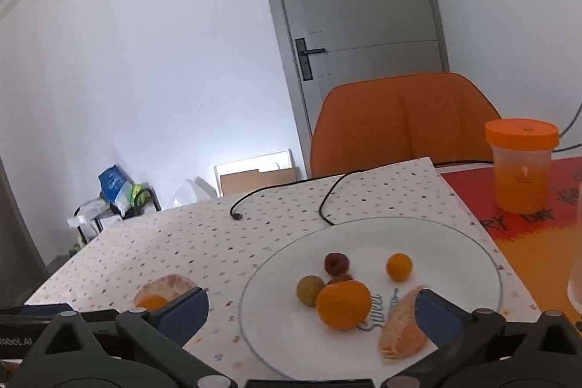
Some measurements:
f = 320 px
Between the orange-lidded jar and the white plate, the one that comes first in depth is the white plate.
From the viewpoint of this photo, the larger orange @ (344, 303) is 22.9 cm away.
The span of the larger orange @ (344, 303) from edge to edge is 4.2 cm.
